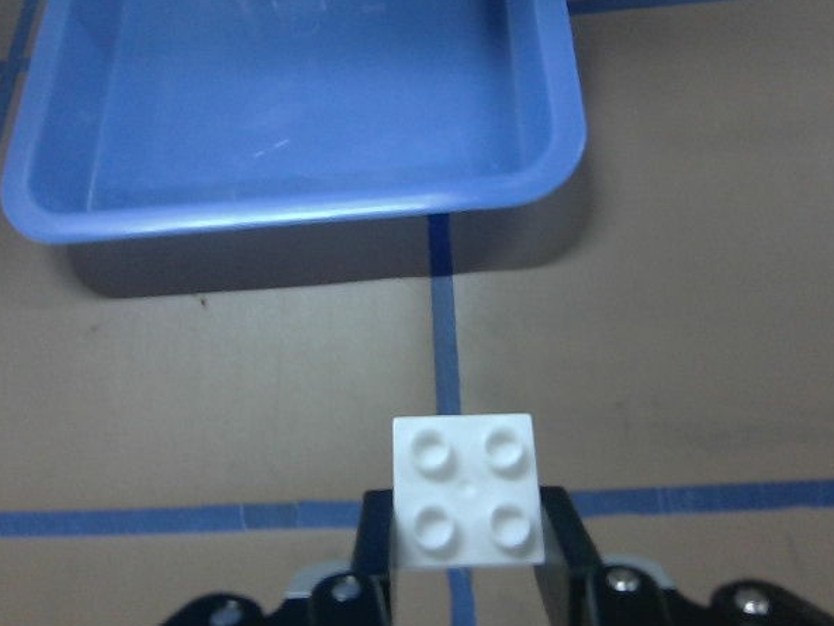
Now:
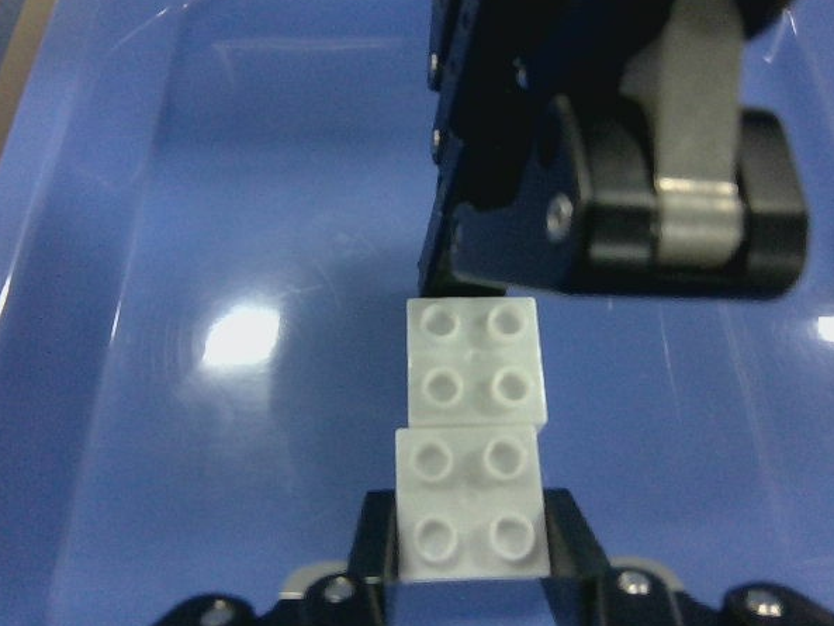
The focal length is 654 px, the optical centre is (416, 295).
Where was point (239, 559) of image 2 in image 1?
[187, 65]
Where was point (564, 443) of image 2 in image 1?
[332, 10]
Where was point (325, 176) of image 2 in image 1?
out of view
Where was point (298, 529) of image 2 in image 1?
[213, 53]
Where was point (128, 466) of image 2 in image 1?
[140, 41]
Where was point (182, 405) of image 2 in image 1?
[162, 18]
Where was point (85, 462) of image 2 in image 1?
[121, 41]
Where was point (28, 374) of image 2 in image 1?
out of view
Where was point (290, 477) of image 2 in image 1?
[209, 36]
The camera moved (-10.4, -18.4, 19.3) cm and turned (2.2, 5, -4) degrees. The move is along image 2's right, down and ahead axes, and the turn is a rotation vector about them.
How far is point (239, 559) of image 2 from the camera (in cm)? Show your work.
Match in image 1: (187, 65)
Lens distortion: small
Corrected for the turn = (187, 65) rotated by (-2.2, -5, 4) degrees = (141, 68)
Disparity in y = 68 - 559 = -491 px
Pixels from centre = 68 - 295 = -227 px
Depth = (focal length × move down - pixels from centre × move ahead) / disparity = (654 × (-18.4) - (-227) × 19.3) / (-491) = (-12033.6 - (-4381.1)) / (-491) = -7652.5 / (-491) = 15.6 cm
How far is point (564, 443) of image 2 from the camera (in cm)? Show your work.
Match in image 1: (332, 10)
Lens distortion: small
Corrected for the turn = (332, 10) rotated by (-2.2, -5, 4) degrees = (294, 29)
Disparity in y = 29 - 443 = -414 px
Pixels from centre = 29 - 295 = -266 px
Depth = (focal length × move down - pixels from centre × move ahead) / disparity = (654 × (-18.4) - (-266) × 19.3) / (-414) = (-12033.6 - (-5133.8)) / (-414) = -6899.8 / (-414) = 16.7 cm
